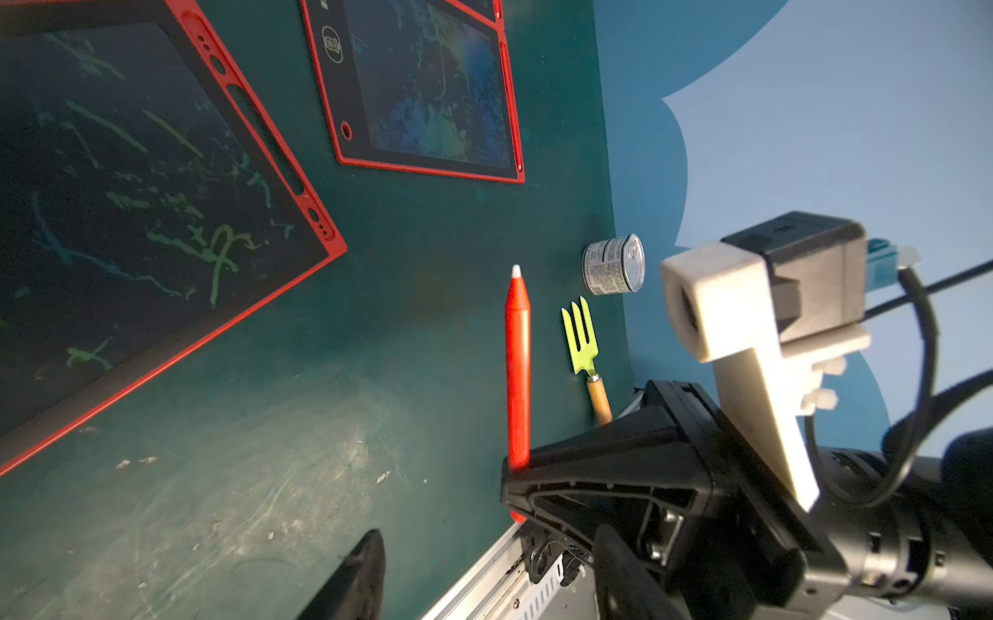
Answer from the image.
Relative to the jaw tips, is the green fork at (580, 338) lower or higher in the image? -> The green fork at (580, 338) is higher in the image.
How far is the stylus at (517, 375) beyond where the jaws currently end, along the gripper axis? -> The along-axis distance from the fingertips to the stylus at (517, 375) works out to 5.1 cm.
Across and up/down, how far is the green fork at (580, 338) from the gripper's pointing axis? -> Aligning the claw with the green fork at (580, 338) in the gripper frame takes 12.5 cm right and 13.5 cm down.
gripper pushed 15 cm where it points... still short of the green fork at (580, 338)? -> Yes
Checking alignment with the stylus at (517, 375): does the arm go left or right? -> Compared with the jaws, the stylus at (517, 375) is off to the right.
